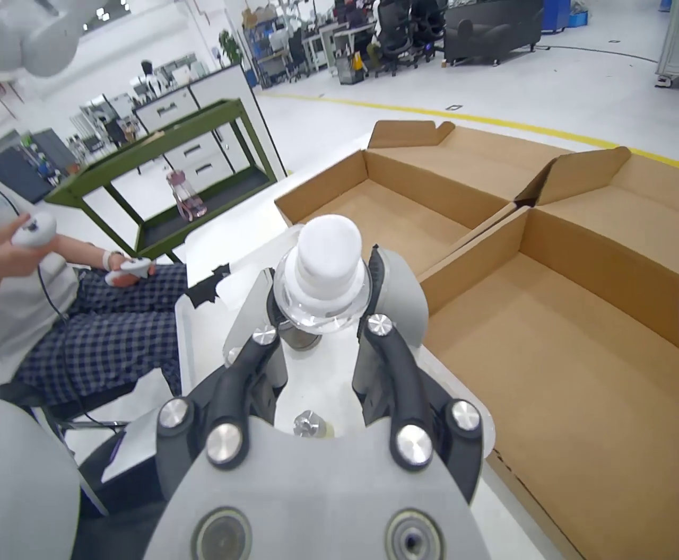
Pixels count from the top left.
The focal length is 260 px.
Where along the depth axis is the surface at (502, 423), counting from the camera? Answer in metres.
approximately 0.206 metres
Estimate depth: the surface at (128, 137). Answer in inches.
approximately 171.1 inches
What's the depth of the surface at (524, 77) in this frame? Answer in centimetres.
approximately 227.5 centimetres
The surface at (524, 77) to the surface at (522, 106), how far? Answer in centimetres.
approximately 83.9 centimetres
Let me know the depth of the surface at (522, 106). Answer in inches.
approximately 73.0 inches
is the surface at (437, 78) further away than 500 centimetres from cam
nope
